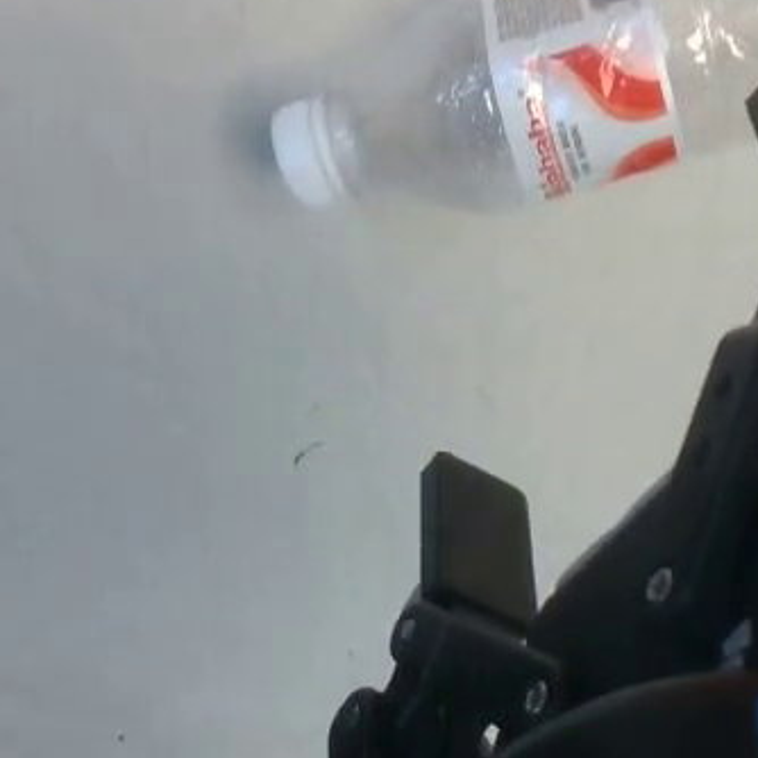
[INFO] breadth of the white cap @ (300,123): 0.017 metres
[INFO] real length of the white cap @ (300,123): 0.032 metres
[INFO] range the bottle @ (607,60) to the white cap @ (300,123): 0.098 metres
